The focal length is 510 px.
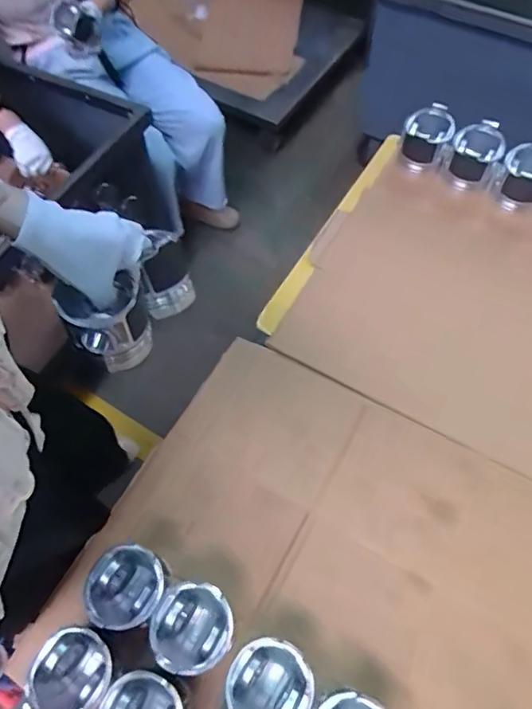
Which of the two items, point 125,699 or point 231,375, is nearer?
point 125,699

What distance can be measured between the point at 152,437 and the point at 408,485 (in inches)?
36.72

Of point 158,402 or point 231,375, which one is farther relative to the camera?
point 158,402

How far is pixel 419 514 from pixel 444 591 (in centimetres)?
9.0

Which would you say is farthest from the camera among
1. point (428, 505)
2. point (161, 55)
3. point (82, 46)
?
point (161, 55)

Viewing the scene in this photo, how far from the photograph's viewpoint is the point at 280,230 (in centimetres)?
184.6

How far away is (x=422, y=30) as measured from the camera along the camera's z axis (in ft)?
4.669

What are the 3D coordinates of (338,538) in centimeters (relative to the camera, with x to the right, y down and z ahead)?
(8.9, 22.8, 63.2)

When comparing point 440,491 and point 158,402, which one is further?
point 158,402

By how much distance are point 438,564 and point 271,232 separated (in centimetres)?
143.0

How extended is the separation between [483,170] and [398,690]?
741mm

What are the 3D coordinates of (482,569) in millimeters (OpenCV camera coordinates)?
(259, 258, 612)

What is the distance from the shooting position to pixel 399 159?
0.899 meters

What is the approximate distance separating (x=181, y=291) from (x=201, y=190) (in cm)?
114.0

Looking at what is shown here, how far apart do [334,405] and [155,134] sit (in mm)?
1035

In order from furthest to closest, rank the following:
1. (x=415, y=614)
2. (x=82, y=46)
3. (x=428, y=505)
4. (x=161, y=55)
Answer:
(x=161, y=55) → (x=82, y=46) → (x=428, y=505) → (x=415, y=614)

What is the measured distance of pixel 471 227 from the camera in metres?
0.849

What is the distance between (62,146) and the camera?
4.139 feet

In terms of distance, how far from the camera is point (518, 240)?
32.74 inches

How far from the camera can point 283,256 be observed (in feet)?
6.087

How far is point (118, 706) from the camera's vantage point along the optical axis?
0.499m

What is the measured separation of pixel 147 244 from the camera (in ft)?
1.827

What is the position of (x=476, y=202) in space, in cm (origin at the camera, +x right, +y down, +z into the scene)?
(35.2, -25.4, 85.6)
